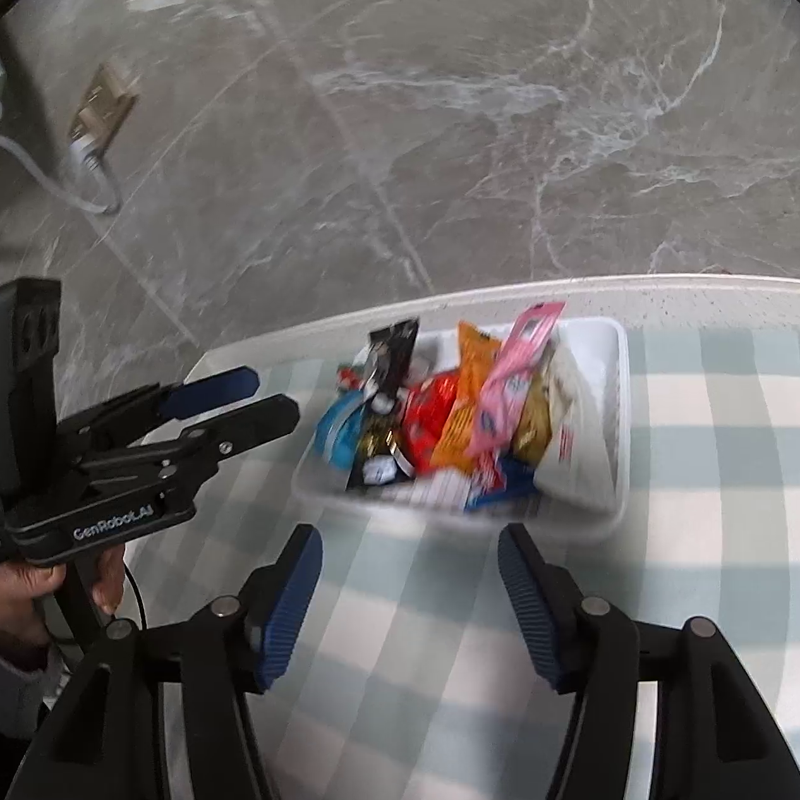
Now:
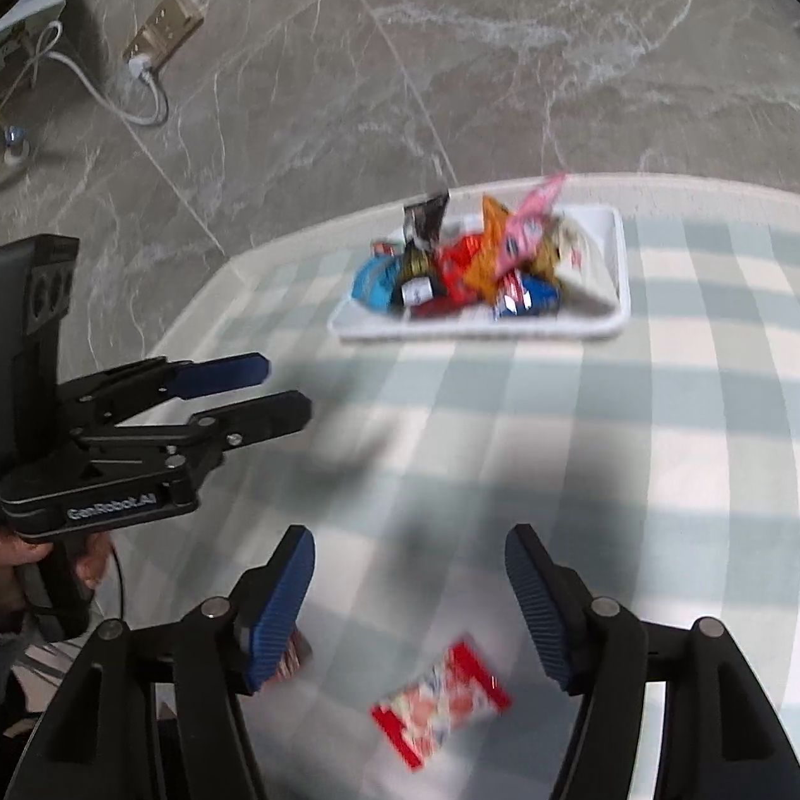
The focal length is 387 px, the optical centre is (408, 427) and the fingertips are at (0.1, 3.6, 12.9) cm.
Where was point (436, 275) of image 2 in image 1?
[402, 444]
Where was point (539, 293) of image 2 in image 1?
[520, 482]
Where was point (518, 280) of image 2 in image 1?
[496, 464]
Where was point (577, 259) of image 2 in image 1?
[568, 440]
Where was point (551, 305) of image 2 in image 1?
[531, 500]
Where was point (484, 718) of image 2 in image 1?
out of view
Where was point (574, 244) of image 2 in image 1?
[566, 414]
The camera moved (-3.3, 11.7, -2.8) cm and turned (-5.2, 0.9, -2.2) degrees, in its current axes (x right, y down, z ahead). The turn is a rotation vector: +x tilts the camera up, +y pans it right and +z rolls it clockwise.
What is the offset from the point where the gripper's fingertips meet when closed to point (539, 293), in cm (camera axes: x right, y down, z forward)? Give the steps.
Match in image 1: (520, 482)
Lens distortion: too large to triangulate
Depth by eye ≈ 27.1 cm
Right of the camera ≈ 10.0 cm
Down from the camera ≈ -10.3 cm
From the fingertips = (right, down, depth) - fingertips = (10.0, -10.3, 27.1) - (0.1, 3.6, 12.9) = (9.9, -13.9, 14.2) cm
Would closing now pinch that exact spot? no
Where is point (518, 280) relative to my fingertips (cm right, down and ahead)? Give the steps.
Match in image 1: (496, 464)
Lens distortion: too large to triangulate
Depth by eye ≈ 28.1 cm
Right of the camera ≈ 8.7 cm
Down from the camera ≈ -11.6 cm
From the fingertips = (right, down, depth) - fingertips = (8.7, -11.6, 28.1) - (0.1, 3.6, 12.9) = (8.6, -15.2, 15.2) cm
Would closing now pinch that exact spot? no
